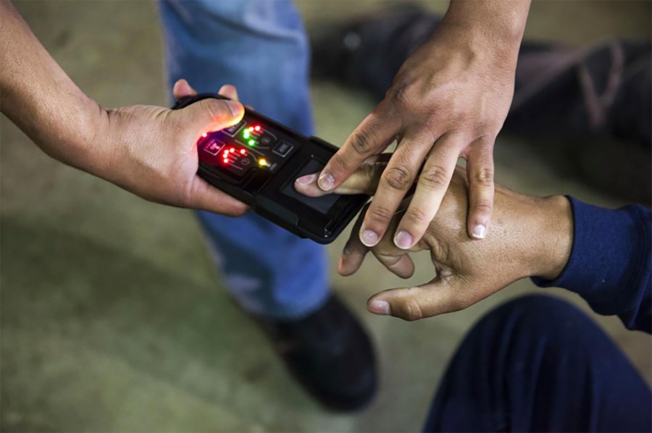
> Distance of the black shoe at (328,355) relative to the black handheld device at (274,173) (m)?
0.391
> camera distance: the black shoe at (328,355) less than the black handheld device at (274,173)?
Nope.
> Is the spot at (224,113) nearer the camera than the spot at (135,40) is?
Yep.
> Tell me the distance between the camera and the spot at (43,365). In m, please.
1.167
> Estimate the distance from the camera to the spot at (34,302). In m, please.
1.214
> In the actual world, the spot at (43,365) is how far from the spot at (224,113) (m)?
0.482
